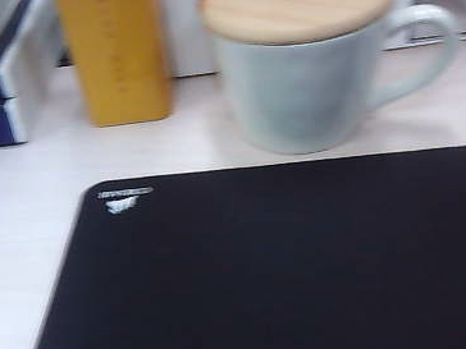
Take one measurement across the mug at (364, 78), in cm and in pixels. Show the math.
Real size ≈ 12.1 cm
Opposite edges: (227, 97), (446, 67)
Size in the image = √((446 − 227)² + (97 − 67)²) = 221 px
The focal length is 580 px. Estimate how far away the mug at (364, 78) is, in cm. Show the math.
Depth = focal length × real size / size in the image = 580 × 12.1 / 221 = 31.8 cm
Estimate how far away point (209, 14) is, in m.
0.317
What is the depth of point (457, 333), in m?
0.228
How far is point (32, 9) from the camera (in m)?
0.448
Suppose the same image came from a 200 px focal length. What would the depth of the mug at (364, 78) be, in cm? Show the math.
Depth = focal length × real size / size in the image = 200 × 12.1 / 221 = 11.0 cm
